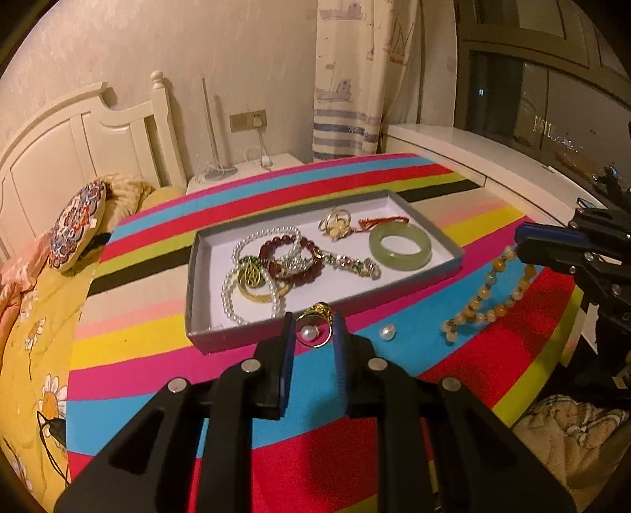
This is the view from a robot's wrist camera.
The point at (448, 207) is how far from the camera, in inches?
14.9in
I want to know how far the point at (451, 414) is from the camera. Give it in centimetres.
5.3cm
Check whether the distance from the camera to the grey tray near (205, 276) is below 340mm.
Yes
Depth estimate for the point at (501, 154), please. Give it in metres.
0.499m
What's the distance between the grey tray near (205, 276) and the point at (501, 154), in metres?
0.781m
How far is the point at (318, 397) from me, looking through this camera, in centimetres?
16.6cm
